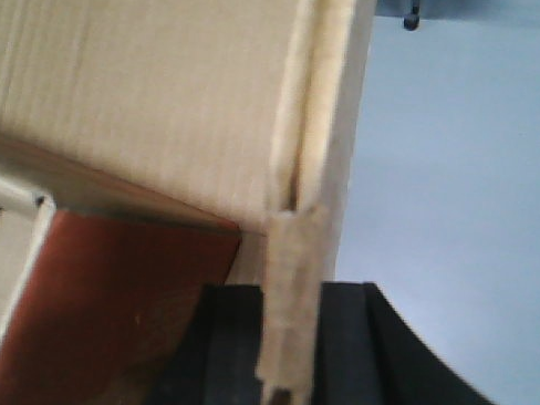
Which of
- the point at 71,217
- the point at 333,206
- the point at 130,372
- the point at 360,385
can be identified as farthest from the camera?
the point at 130,372

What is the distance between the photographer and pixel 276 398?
0.282 ft

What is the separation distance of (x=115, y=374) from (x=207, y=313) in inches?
3.91

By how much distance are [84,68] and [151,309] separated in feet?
0.514

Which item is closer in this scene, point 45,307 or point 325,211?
point 325,211

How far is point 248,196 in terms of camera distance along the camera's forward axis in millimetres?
264

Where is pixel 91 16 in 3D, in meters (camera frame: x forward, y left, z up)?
(0.297, 0.097, 0.101)

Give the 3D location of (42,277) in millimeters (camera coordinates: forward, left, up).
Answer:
(146, 59, -19)

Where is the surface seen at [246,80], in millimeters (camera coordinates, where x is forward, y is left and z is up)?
(272, 12, 61)

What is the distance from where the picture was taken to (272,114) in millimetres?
271

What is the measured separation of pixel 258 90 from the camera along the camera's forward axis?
27.1 centimetres

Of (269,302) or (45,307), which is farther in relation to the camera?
(45,307)

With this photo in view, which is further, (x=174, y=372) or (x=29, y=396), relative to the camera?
(x=29, y=396)

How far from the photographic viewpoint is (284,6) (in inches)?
10.69

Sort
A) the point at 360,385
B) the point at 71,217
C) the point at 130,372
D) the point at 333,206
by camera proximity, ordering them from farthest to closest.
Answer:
the point at 130,372
the point at 71,217
the point at 333,206
the point at 360,385

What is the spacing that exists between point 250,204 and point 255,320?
0.164m

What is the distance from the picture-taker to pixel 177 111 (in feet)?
0.915

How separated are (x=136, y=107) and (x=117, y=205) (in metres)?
0.128

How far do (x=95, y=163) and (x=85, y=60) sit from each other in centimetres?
5.9

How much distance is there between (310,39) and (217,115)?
17.6 centimetres

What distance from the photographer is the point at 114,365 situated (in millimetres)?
185

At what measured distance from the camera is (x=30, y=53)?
0.301 m

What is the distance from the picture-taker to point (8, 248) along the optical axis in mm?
279
